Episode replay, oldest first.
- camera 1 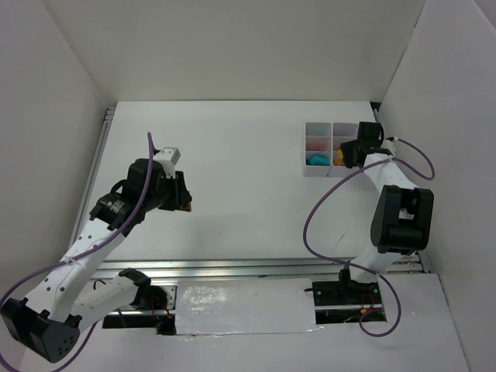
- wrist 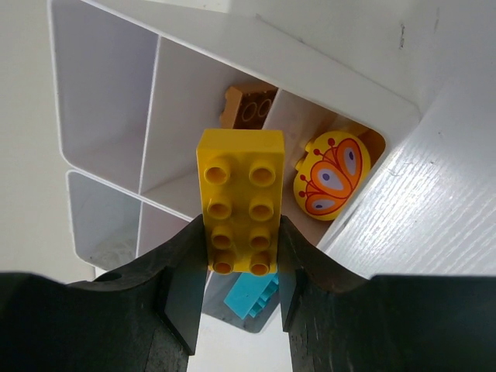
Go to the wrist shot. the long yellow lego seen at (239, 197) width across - 32 millimetres
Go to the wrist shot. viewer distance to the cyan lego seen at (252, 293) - 206 millimetres
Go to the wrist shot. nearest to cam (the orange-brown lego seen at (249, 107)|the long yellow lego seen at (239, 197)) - the long yellow lego
